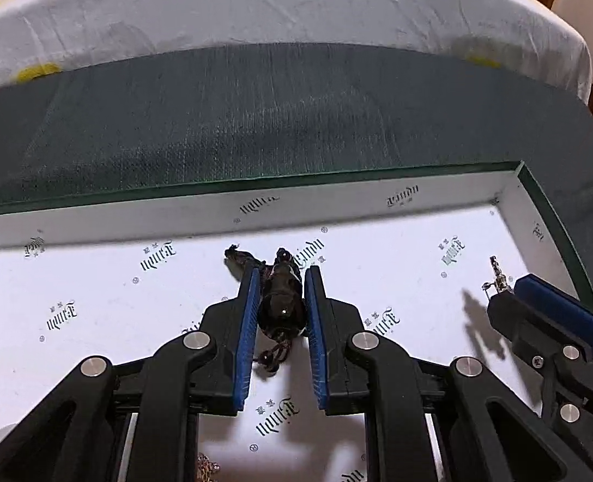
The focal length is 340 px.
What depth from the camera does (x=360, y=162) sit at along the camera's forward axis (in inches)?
8.59

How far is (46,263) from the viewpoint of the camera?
0.465 ft

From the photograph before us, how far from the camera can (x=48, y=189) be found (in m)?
0.17

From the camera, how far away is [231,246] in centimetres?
15.7

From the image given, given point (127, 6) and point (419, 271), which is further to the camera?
point (127, 6)

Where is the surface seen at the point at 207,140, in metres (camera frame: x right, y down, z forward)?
(-0.062, -0.068, 0.219)

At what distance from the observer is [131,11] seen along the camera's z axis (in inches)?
10.27

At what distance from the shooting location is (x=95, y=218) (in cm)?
13.8

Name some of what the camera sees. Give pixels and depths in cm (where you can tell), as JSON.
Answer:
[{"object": "white tray", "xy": [118, 217], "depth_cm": 14.0}, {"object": "black bracelet", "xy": [279, 303]}]

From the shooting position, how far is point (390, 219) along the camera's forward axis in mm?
173

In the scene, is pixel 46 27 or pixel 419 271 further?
pixel 46 27

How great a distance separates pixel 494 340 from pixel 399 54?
0.30 m

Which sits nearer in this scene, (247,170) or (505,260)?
(505,260)

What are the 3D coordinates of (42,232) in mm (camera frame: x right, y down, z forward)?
(-131, 1, 138)

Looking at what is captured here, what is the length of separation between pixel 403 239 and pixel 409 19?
28.9 centimetres

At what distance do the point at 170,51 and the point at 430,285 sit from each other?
0.32 meters

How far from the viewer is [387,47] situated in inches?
12.76

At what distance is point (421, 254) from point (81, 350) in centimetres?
17.0
